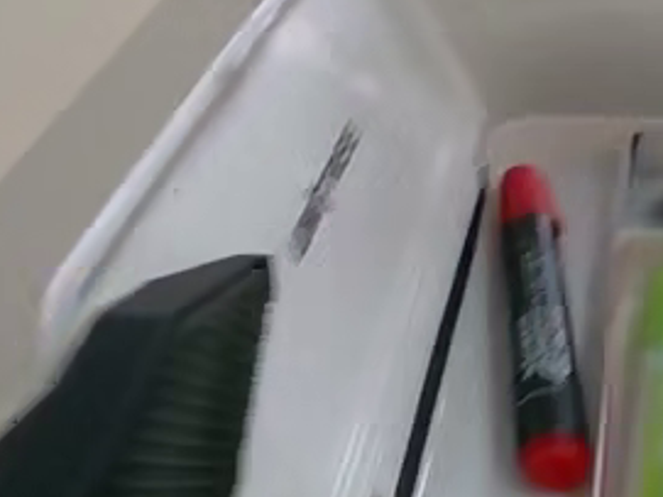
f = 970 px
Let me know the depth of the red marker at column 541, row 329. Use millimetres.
242 millimetres

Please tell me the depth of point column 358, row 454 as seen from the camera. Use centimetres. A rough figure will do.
22 centimetres

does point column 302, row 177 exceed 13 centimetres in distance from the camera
Yep

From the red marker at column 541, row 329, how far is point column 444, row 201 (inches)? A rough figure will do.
2 inches

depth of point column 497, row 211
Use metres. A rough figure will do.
0.29 metres

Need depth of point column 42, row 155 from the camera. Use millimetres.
397 millimetres

